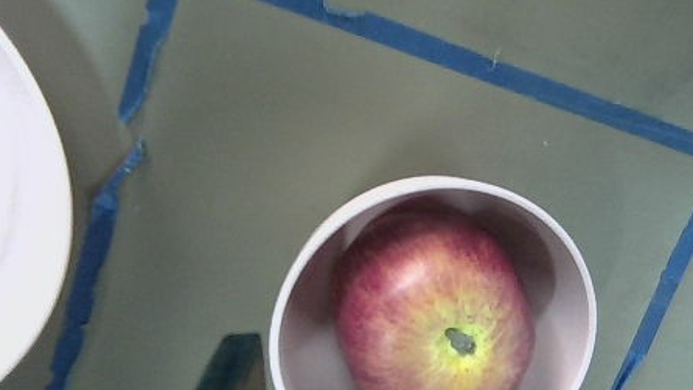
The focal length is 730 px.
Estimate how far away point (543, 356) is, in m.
0.287
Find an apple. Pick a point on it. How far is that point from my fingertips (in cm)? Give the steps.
Where the fingertips would meet: at (480, 352), depth ≈ 15.9 cm
Apple: at (434, 314), depth ≈ 24.7 cm
Ahead = object depth - fingertip depth = 24.7 - 15.9 = 8.8 cm
Right of the fingertips ≈ -0.9 cm
Down from the fingertips ≈ 0.8 cm
Distance = sqrt(ahead^2 + right^2 + down^2) = sqrt(8.8^2 + (-0.9)^2 + 0.8^2) = 8.9 cm
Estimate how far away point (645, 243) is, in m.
0.325
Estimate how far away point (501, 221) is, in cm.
28.8
